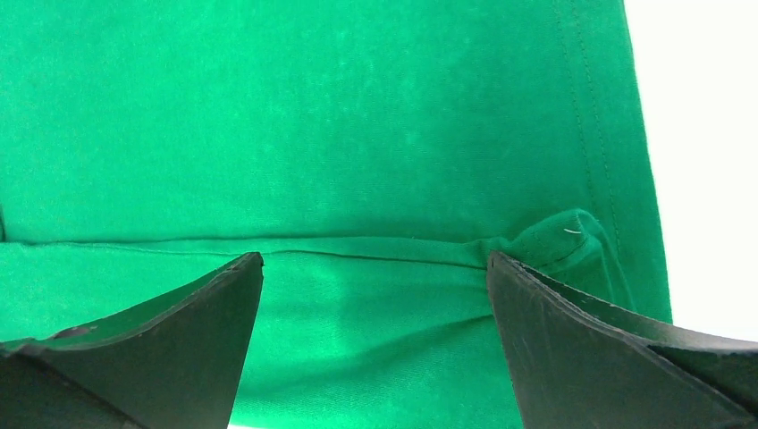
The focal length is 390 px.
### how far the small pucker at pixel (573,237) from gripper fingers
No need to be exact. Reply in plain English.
Straight-line range from the fingertips to the small pucker at pixel (573,237): 0.08 metres.

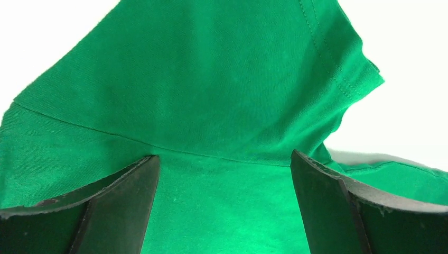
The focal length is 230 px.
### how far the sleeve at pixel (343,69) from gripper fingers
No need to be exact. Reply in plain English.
Straight-line range from the fingertips to the sleeve at pixel (343,69): 0.10 metres.

